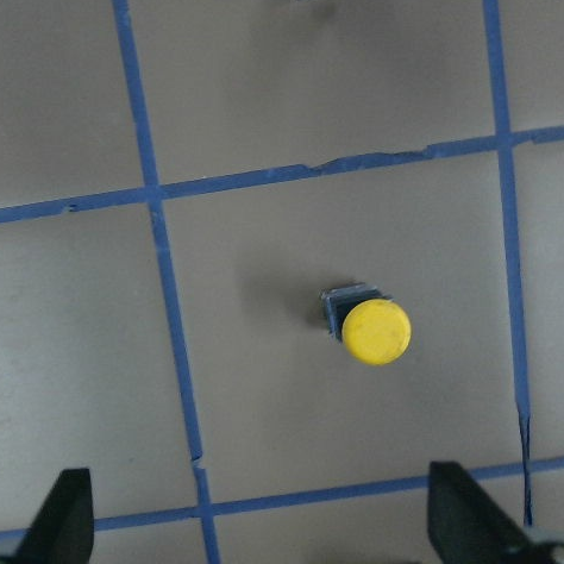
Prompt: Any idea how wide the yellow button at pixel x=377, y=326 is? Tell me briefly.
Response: Close to 3.8 centimetres.

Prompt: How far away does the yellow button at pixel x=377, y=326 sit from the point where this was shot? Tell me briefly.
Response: The camera is 31.4 centimetres from the yellow button at pixel x=377, y=326.

